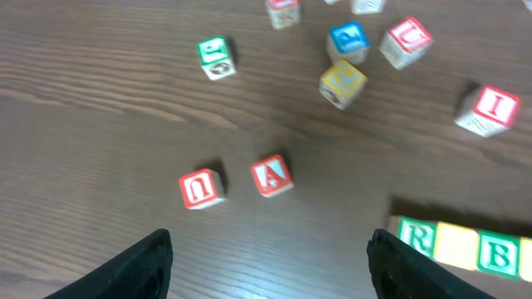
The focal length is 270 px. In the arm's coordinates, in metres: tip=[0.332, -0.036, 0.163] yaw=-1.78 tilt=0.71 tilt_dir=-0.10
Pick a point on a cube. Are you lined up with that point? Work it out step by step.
Cube: pixel (213, 48)
Spot straight below the gripper: (283, 228)
Offset right in the image ~ -0.071 m
Offset up in the image ~ 0.180 m
Image right, in the arm's axes = (cos(yaw), sin(yaw)) = (cos(-1.78), sin(-1.78)) = (-0.208, -0.978)
Image up, in the arm's axes = (-sin(yaw), cos(yaw)) = (0.978, -0.208)
Move = offset right * image right + offset up * image up = -0.071 * (-0.208, -0.978) + 0.180 * (0.978, -0.208) = (0.191, 0.032) m
Goal = tip + move = (0.332, -0.036) + (0.191, 0.032) = (0.523, -0.004) m
Length of the move = sqrt(0.191**2 + 0.032**2) = 0.194 m
Lined up (within 0.02 m)? 0.194 >= 0.02, so no
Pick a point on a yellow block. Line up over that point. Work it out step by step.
Yellow block: pixel (457, 237)
Spot straight below the gripper: (283, 228)
Offset right in the image ~ 0.140 m
Offset up in the image ~ -0.006 m
Image right, in the arm's axes = (cos(yaw), sin(yaw)) = (cos(-1.78), sin(-1.78)) = (-0.208, -0.978)
Image up, in the arm's axes = (-sin(yaw), cos(yaw)) = (0.978, -0.208)
Move = offset right * image right + offset up * image up = 0.140 * (-0.208, -0.978) + (-0.006) * (0.978, -0.208) = (-0.035, -0.136) m
Goal = tip + move = (0.332, -0.036) + (-0.035, -0.136) = (0.297, -0.172) m
Length of the move = sqrt((-0.035)**2 + (-0.136)**2) = 0.140 m
Lined up before the move (within 0.02 m)? 0.140 >= 0.02, so no
